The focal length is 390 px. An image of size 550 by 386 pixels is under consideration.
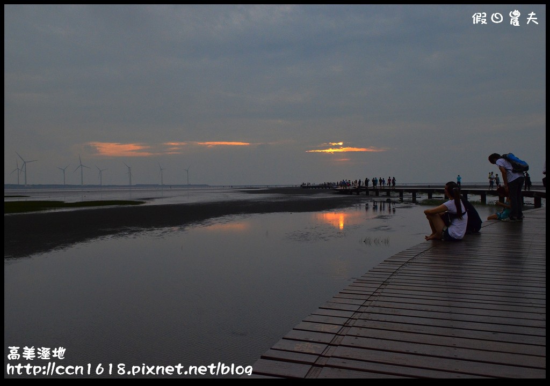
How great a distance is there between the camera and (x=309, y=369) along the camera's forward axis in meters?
3.11

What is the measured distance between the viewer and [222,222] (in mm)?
20672

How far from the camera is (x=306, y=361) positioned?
3225 millimetres

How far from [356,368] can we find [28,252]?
12.1 metres

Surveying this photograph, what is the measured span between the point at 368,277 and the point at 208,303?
2.96m

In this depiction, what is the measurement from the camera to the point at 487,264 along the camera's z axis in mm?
6719

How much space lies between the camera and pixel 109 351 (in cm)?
526

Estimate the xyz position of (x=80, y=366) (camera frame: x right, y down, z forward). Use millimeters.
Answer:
(-2428, 2174, 4906)

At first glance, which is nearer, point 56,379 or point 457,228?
point 56,379

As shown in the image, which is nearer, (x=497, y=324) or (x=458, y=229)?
(x=497, y=324)

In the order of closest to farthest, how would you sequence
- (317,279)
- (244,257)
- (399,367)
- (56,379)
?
1. (399,367)
2. (56,379)
3. (317,279)
4. (244,257)

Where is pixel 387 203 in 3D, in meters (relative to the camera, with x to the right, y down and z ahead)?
(10.04, 0.98, 35.09)

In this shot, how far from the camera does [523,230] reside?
35.5 ft

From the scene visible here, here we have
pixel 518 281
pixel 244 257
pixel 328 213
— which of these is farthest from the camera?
pixel 328 213

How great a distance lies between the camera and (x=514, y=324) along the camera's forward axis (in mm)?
3912

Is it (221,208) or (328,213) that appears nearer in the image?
(328,213)

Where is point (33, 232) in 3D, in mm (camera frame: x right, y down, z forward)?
(-10164, 1662, 16562)

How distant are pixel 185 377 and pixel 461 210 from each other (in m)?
7.19

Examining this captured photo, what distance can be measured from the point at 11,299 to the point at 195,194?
228 feet

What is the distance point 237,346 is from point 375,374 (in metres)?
2.76

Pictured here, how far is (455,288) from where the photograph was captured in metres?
5.33

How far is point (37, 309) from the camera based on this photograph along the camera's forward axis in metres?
6.99

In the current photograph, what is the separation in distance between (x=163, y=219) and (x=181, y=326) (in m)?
17.2
